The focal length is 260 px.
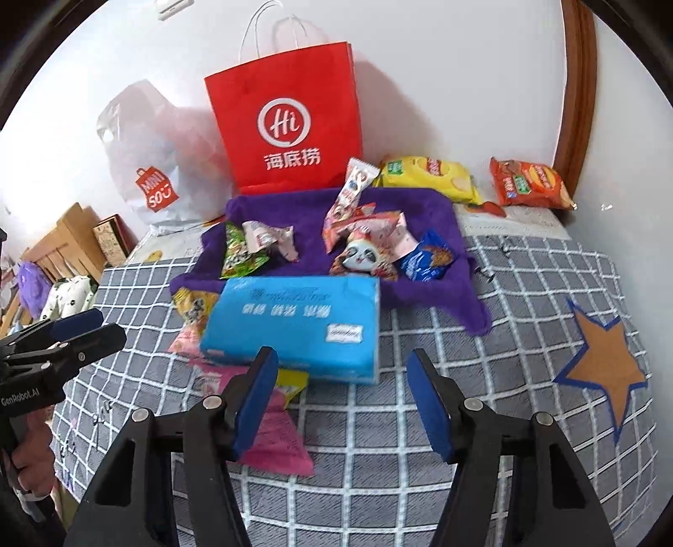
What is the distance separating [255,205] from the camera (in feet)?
1.35

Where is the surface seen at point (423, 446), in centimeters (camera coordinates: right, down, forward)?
(6.7, 13.0, 17.5)

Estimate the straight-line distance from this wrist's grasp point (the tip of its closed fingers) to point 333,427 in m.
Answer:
0.10

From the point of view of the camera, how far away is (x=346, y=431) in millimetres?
192

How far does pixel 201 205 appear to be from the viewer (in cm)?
41.9

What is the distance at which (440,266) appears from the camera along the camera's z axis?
0.27 meters

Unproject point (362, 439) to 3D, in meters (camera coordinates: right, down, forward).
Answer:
(0.017, 0.125, 0.186)

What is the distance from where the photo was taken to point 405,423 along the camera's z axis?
0.628 ft

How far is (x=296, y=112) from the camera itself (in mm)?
319

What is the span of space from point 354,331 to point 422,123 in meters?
0.43

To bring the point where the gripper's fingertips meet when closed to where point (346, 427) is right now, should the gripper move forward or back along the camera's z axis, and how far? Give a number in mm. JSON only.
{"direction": "forward", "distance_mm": 65}

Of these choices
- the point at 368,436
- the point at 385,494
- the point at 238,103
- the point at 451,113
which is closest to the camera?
the point at 385,494

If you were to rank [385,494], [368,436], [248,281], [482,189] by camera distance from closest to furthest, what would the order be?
[385,494] → [368,436] → [248,281] → [482,189]

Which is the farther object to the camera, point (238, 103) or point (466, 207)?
point (466, 207)

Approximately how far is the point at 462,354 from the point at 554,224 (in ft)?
1.16

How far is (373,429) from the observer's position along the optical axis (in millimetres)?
191

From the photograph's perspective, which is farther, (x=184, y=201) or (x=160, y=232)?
(x=160, y=232)

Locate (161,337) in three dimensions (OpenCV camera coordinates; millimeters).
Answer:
(-236, 67, 275)

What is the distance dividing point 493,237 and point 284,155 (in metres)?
0.34

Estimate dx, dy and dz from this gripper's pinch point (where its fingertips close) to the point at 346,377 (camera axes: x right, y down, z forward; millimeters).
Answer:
(3, 37, 72)

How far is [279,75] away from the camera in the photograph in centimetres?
27.0

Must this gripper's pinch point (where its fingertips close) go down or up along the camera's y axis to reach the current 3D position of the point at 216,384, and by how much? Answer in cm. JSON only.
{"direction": "down", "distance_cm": 3.6}

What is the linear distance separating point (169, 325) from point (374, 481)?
30.2 cm

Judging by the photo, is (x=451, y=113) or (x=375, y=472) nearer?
(x=375, y=472)

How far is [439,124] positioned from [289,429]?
1.741ft

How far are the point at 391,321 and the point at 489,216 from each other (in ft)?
0.89

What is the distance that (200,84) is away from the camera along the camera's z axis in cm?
34.0
